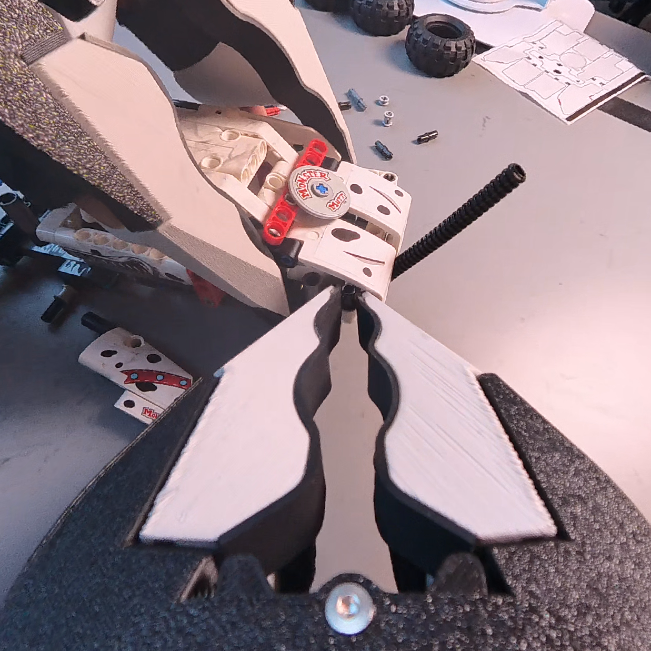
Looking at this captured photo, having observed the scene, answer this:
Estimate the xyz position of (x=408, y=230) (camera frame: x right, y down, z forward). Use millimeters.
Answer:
(53, -58, 259)

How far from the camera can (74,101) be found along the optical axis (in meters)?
0.101

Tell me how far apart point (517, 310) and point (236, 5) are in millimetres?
189

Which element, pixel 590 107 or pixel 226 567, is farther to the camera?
pixel 590 107

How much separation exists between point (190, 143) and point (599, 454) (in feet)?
0.724

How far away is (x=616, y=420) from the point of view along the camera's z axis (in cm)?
20.0

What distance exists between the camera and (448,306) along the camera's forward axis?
23.1 centimetres

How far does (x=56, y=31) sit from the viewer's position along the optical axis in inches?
3.88

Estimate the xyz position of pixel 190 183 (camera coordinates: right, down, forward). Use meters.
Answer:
(-0.037, -0.039, 0.123)

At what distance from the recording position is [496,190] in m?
0.133

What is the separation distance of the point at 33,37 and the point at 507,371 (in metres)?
0.212

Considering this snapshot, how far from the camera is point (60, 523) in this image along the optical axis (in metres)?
0.068

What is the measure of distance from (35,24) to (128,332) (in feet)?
0.436

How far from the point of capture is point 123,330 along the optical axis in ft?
0.677

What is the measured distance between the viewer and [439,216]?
0.267 m

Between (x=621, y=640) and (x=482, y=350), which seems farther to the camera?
(x=482, y=350)

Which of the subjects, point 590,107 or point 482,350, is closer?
point 482,350
